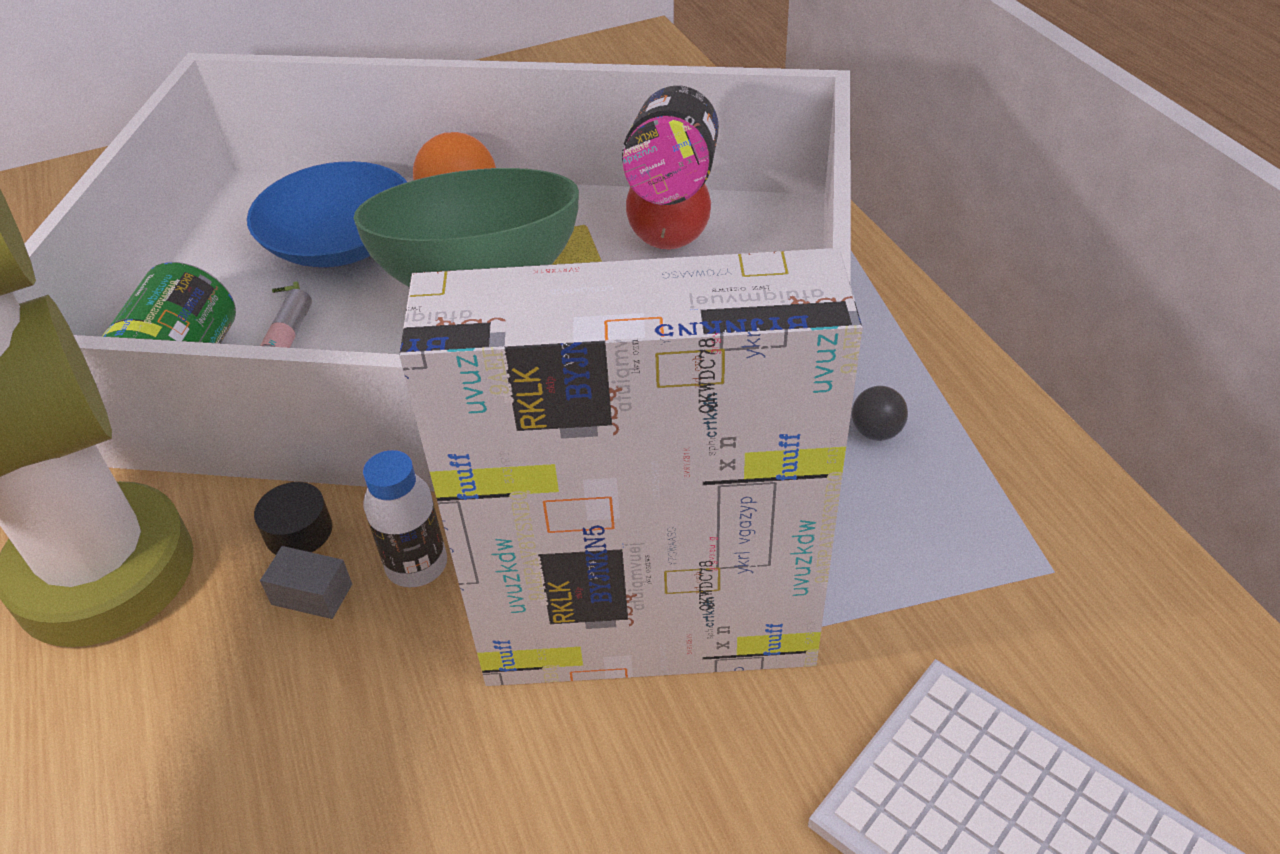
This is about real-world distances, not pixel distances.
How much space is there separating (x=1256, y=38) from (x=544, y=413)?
2.908 meters

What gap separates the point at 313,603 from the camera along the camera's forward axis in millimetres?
708

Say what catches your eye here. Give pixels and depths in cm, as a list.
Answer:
- ball (879, 413): 77.8 cm
- battery (288, 319): 89.5 cm

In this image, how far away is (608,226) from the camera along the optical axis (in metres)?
1.000

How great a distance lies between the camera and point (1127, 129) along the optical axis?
3.007 feet

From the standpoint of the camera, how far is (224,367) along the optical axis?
724 millimetres

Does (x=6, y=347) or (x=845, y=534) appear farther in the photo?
(x=845, y=534)

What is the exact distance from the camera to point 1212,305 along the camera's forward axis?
89.0 cm

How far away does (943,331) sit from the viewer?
2.911 feet

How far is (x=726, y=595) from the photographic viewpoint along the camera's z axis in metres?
0.619

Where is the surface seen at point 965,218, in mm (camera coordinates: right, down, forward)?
(344, -220, 1169)

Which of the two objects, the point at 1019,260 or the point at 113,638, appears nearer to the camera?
the point at 113,638

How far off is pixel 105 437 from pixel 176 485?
0.170m

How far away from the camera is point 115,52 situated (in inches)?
42.66

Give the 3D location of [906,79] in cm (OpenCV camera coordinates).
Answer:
(28.7, -37.4, 119.1)

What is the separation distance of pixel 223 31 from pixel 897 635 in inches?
35.00

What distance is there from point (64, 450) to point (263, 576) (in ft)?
0.470

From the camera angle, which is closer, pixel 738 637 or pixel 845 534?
pixel 738 637
